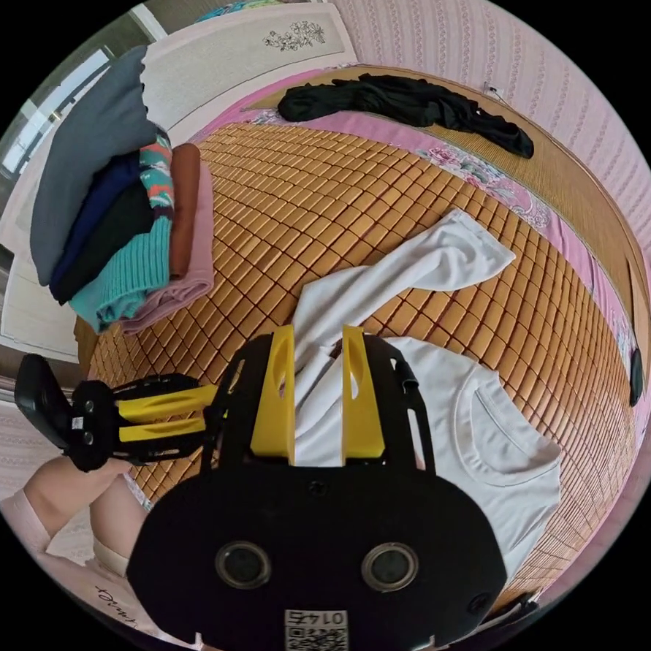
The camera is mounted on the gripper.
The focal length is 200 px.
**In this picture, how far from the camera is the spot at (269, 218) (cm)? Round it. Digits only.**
32

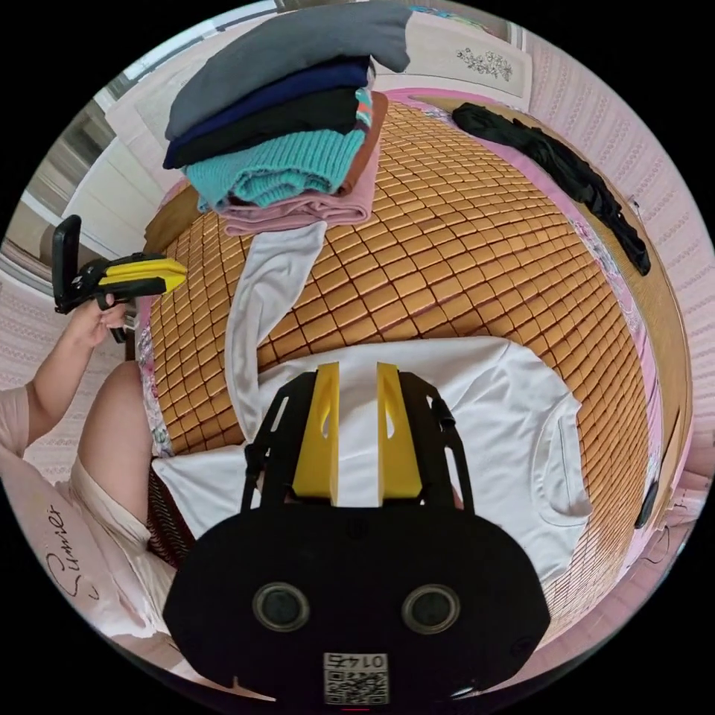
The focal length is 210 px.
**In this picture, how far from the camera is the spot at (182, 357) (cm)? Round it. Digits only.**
28

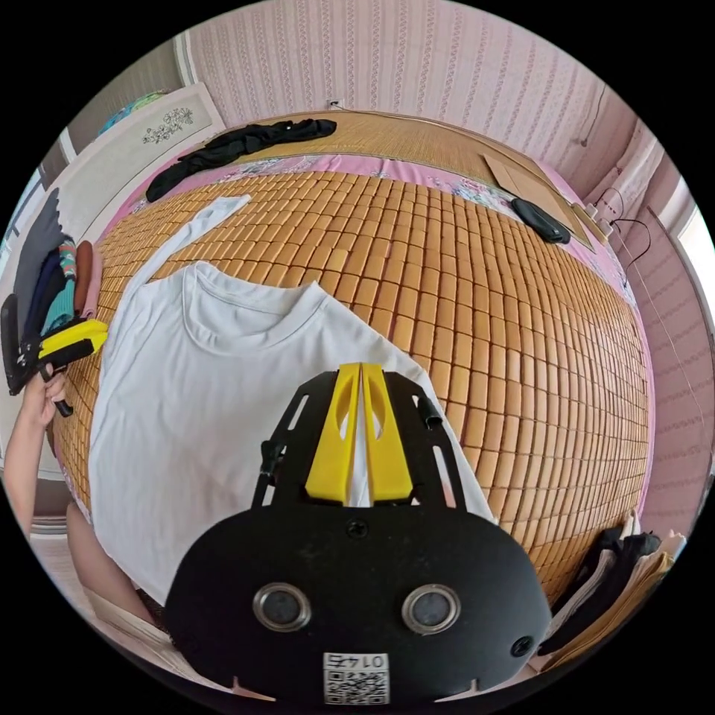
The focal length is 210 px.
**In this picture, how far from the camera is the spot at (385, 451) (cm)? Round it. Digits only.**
7

